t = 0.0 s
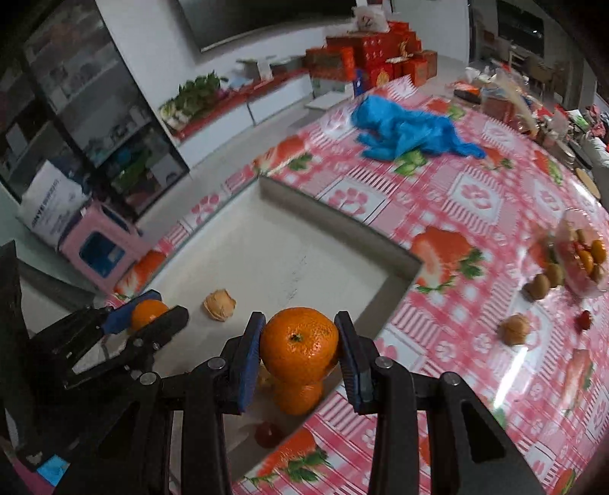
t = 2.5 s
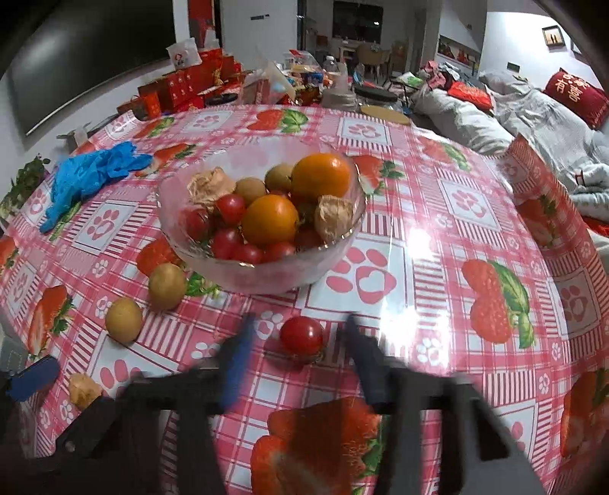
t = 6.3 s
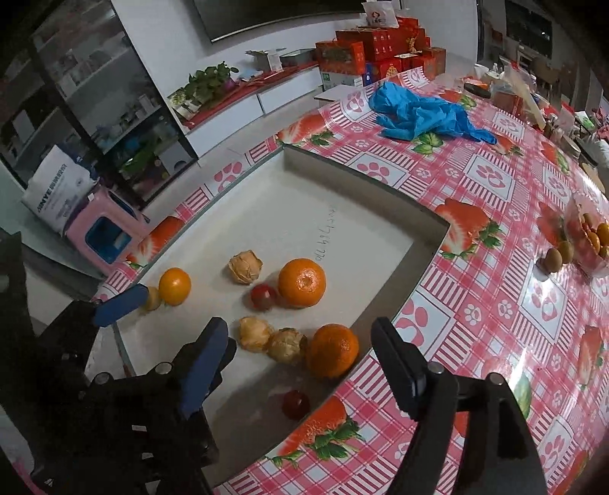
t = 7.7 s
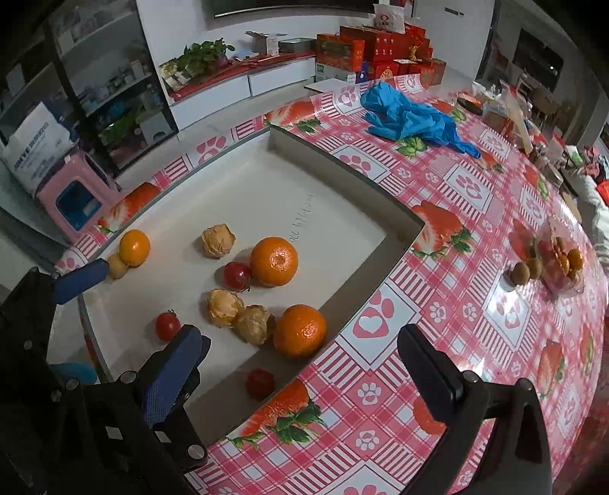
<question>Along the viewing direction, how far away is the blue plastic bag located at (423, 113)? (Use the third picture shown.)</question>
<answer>26.3 centimetres</answer>
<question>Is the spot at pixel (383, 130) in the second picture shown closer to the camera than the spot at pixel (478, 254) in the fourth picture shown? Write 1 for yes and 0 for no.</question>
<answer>0</answer>
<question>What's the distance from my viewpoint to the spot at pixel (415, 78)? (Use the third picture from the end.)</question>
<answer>142.2 centimetres</answer>
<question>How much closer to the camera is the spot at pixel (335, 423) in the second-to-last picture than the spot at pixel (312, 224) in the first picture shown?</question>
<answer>10.6 centimetres</answer>
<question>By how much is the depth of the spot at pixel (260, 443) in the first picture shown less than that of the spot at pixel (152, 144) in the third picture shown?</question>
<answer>94.0 centimetres</answer>
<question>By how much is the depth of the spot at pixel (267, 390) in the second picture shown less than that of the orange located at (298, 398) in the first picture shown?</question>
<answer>3.1 centimetres</answer>
